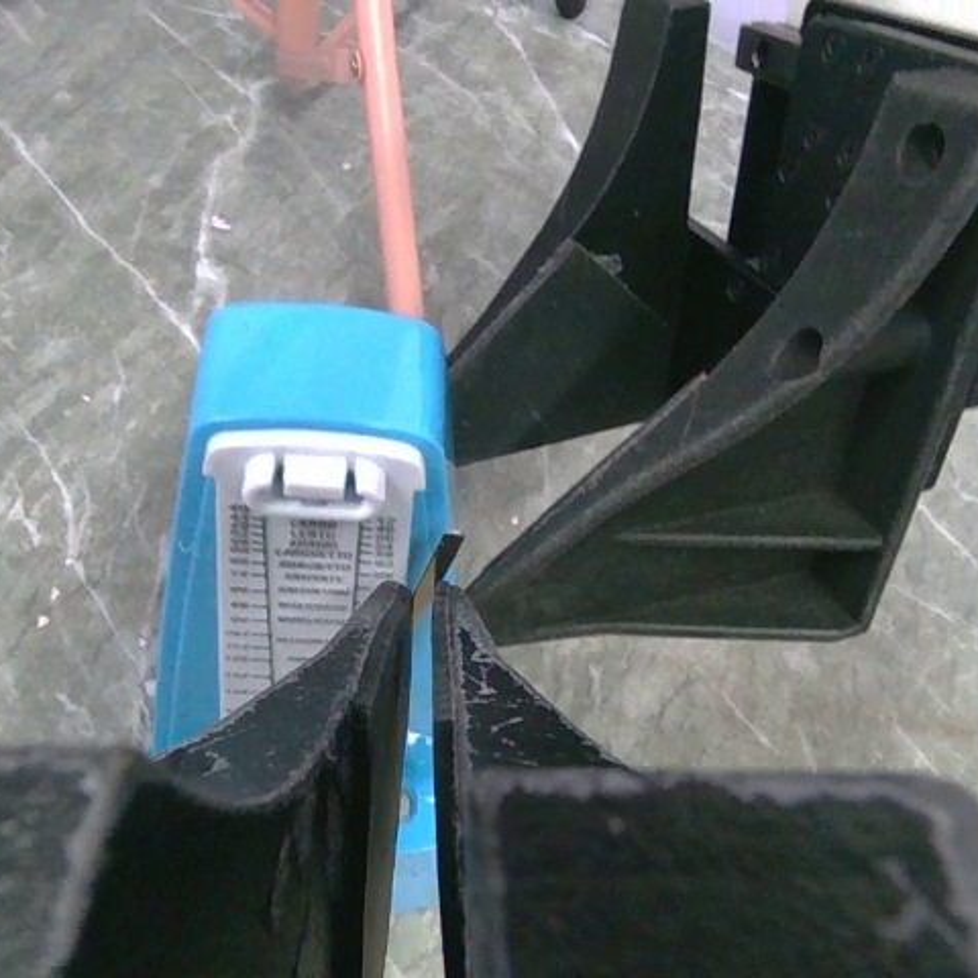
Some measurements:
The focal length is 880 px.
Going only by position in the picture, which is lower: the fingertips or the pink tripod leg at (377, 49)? the fingertips
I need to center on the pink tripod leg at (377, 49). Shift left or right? left
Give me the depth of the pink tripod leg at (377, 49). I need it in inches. 12
